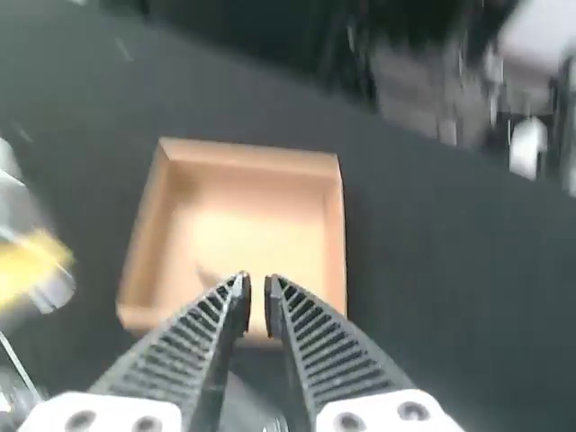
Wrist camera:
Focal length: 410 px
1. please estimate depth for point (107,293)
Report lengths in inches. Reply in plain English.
Looking through the camera, point (107,293) is about 12.8 inches away.
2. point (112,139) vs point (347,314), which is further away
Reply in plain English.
Of point (112,139) and point (347,314), the more remote from the camera is point (112,139).
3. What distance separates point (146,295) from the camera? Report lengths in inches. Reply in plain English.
The camera sees point (146,295) at a depth of 12.6 inches.
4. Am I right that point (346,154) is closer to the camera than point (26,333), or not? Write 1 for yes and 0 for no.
0
